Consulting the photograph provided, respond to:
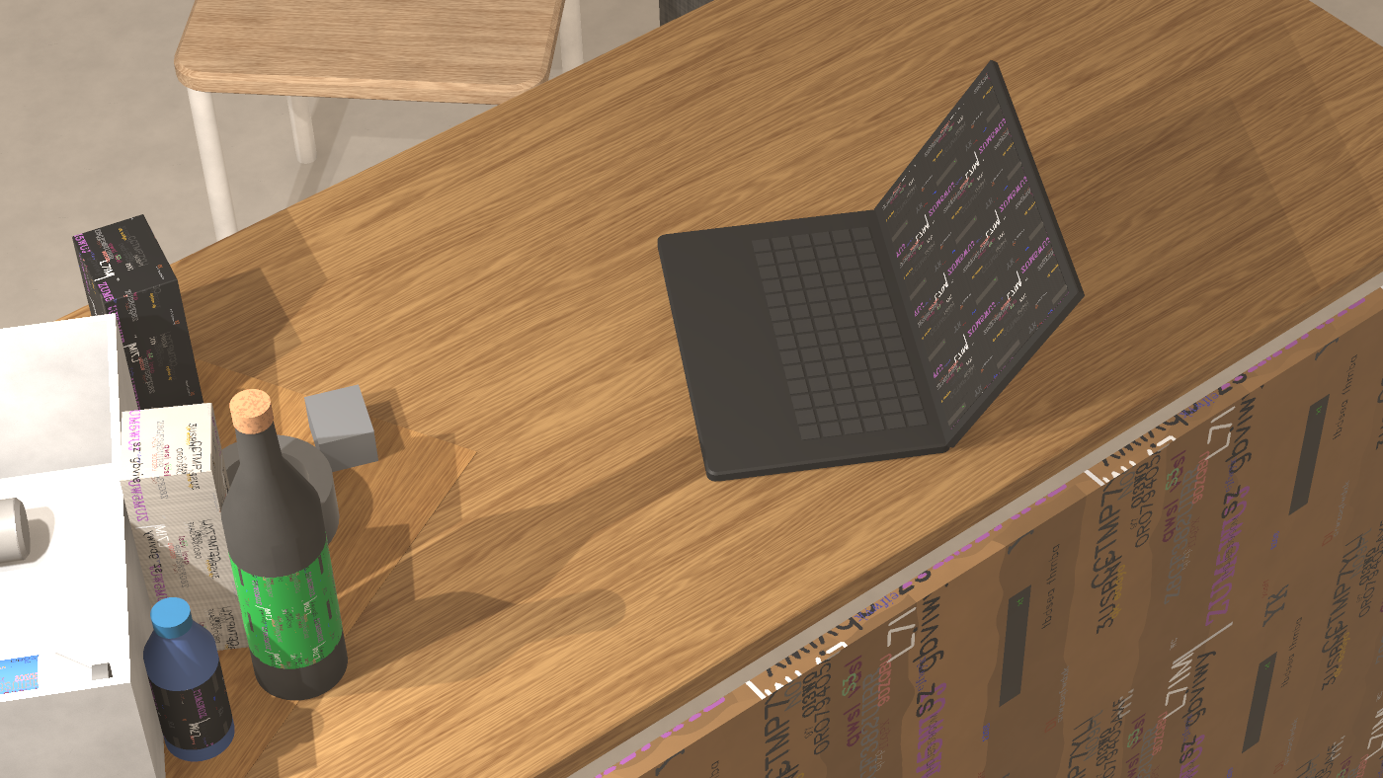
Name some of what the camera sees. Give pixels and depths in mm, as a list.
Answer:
- box (141, 310): 2305 mm
- bottle (281, 562): 2061 mm

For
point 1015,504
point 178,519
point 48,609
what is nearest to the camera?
point 178,519

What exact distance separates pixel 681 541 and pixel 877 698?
0.840 ft

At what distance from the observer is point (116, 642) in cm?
222.1

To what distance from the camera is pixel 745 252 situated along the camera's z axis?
8.295 ft

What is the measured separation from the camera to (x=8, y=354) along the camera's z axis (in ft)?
7.406

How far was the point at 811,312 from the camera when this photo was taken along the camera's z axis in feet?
8.099

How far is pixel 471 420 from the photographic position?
2398 mm

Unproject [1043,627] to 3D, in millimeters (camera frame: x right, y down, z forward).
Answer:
(290, 196, 2230)

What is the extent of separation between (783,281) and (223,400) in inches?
20.47

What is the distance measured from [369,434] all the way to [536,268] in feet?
0.930

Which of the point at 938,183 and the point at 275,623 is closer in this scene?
the point at 275,623

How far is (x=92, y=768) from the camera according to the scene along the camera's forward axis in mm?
2036

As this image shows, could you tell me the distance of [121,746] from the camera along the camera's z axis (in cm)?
202.5

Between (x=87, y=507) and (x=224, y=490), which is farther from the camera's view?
(x=87, y=507)

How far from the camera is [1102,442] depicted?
7.854 feet

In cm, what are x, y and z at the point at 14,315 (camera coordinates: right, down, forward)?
(-88.2, -9.6, 353.0)

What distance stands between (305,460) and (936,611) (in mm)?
565
